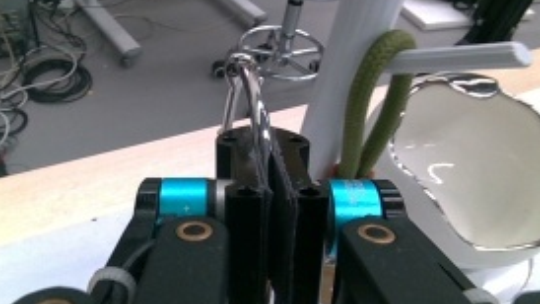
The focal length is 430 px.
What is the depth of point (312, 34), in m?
1.806
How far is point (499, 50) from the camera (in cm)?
11.2
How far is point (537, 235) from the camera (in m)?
0.268
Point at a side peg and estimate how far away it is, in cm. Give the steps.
Pixel: (458, 56)
Opposite edges: (390, 62), (530, 53)
Size in the image = √((530 - 390)² + (62 - 53)²) = 140 px
True size ≈ 3.9 cm
Distance = focal length × true size / size in the image = 430 × 3.9 / 140 = 12.0 cm
